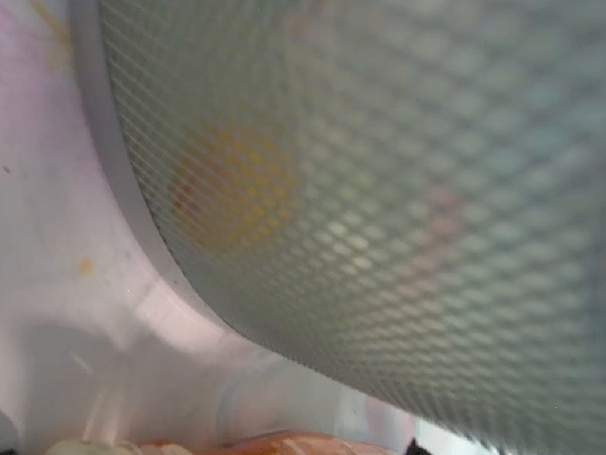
Distance of the spot at x=51, y=81 from the lens?
Answer:
The camera is 8 cm from the spot at x=51, y=81.
In this image, which is closer: the spot at x=253, y=424 or the spot at x=125, y=285?
Answer:
The spot at x=125, y=285 is closer.
In three-dimensional space, how far apart are the spot at x=52, y=391 and the spot at x=55, y=35?
Answer:
roughly 9 cm
How far is the spot at x=69, y=407 from where the picture was taken?
Answer:
Around 9 cm.
Estimate the camera's range to the spot at x=55, y=35.
Answer:
That's 8 cm.
What's the range from the camera to the spot at x=79, y=299?
Answer:
Around 9 cm.
